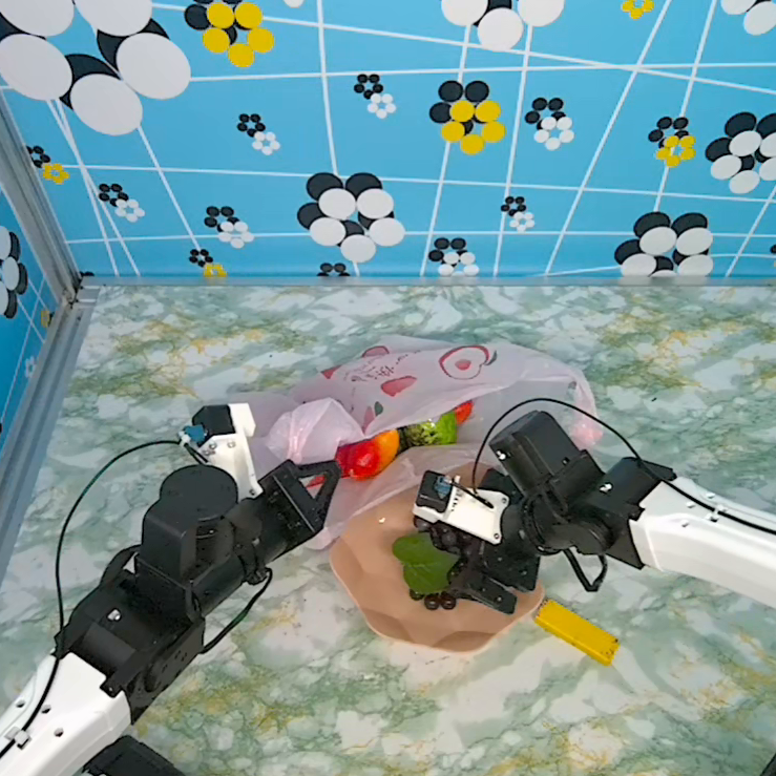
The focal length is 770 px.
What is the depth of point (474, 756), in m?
0.80
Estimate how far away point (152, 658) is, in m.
0.54
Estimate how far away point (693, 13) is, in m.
0.94
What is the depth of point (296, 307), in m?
1.20
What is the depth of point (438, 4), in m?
0.93
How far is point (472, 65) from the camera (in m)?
0.99
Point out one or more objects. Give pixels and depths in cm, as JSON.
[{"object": "yellow rectangular block", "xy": [588, 637], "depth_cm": 86.8}]
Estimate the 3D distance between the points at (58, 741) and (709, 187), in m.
1.05
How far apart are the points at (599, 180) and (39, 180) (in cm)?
81.2
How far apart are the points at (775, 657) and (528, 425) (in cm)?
44.5
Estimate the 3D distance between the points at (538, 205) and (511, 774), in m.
0.76
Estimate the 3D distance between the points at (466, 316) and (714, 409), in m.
0.38
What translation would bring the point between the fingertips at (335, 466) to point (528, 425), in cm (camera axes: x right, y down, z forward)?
17.6, -4.7, -6.8
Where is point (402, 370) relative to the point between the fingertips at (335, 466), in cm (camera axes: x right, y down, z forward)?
6.9, -9.0, 17.6
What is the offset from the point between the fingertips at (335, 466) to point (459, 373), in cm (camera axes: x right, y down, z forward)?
13.5, -8.7, 15.1
